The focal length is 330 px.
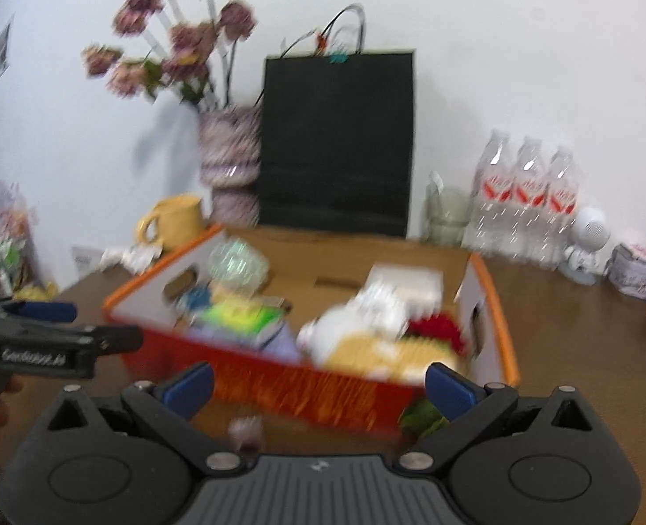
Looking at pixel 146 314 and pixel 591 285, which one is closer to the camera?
pixel 146 314

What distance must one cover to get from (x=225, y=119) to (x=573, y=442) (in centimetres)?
59.6

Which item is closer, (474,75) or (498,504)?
(498,504)

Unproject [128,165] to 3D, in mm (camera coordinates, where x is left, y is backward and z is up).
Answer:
(553, -791, 287)

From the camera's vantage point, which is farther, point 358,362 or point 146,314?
point 146,314

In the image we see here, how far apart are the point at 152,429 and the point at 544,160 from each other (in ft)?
2.067

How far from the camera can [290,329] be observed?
33.9cm

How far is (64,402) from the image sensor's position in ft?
0.200

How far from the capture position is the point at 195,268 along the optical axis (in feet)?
1.231

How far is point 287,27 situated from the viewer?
0.526 metres

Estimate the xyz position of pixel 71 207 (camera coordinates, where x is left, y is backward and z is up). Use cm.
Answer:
(94.7, -96.1, 22.8)

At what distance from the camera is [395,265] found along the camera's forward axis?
390 mm

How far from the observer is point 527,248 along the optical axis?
513mm

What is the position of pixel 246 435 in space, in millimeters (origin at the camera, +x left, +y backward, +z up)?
(56, -211, -125)

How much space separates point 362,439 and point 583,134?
0.615 meters

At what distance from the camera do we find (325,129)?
48.5cm

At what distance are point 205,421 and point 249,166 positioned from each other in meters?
0.458

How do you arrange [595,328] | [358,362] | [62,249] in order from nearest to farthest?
[358,362] < [595,328] < [62,249]

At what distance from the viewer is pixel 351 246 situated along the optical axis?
39.6cm

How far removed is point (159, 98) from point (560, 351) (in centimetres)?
93.6

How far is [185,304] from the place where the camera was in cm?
33.0

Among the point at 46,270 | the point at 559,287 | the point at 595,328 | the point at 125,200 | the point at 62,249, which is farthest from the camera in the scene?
the point at 46,270

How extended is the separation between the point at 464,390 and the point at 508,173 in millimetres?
494
